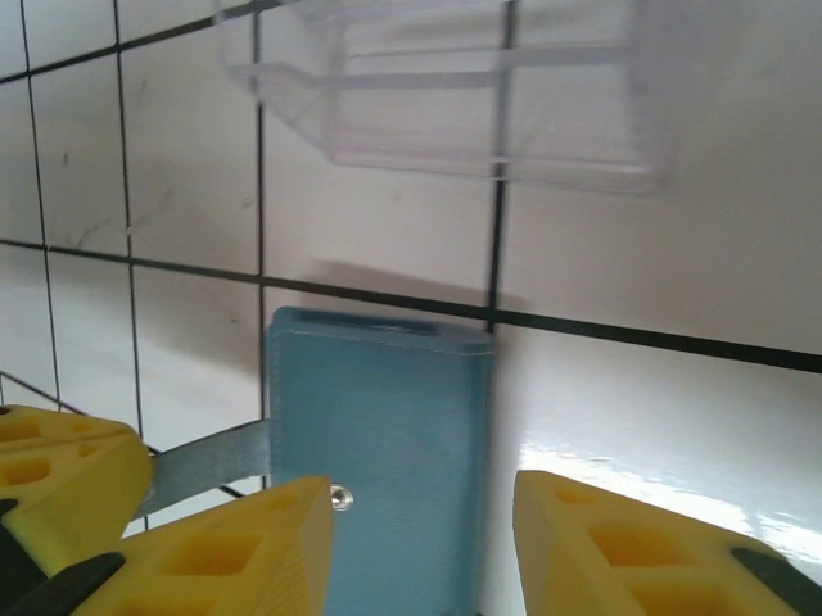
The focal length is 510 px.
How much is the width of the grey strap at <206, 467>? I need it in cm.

1.6 cm.

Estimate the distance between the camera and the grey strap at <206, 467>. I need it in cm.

16.1 cm.

